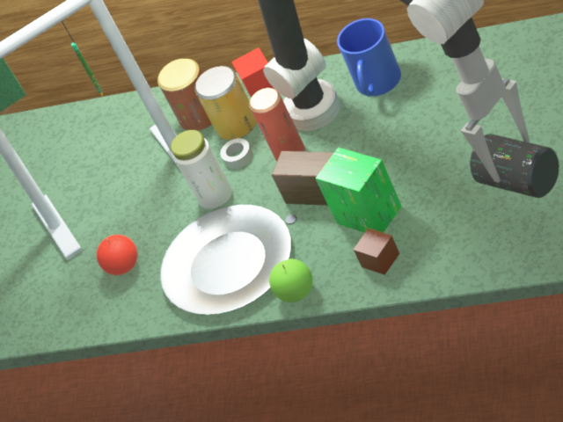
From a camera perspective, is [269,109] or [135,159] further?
[135,159]

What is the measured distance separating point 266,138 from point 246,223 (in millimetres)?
145

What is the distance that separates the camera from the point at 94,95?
3.52 metres

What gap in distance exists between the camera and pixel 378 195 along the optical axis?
2.75 meters

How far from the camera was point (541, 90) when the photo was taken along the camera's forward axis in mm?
2872

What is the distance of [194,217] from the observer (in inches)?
115.80

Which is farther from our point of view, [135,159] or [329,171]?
[135,159]

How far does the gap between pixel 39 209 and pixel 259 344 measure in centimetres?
95.1

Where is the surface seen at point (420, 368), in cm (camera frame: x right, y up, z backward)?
(28.1, -31.8, -363.3)

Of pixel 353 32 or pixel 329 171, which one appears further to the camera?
pixel 353 32

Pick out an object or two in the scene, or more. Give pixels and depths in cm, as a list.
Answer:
- plate (224,258): 285.4 cm

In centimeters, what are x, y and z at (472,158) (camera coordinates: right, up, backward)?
(27.5, 7.5, -259.4)

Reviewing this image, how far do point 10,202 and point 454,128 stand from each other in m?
0.79

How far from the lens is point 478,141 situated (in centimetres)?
249.8

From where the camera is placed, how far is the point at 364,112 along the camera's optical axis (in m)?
2.97

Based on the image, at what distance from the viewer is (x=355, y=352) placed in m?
3.71

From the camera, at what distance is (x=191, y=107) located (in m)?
3.03

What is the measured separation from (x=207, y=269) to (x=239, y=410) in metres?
0.92
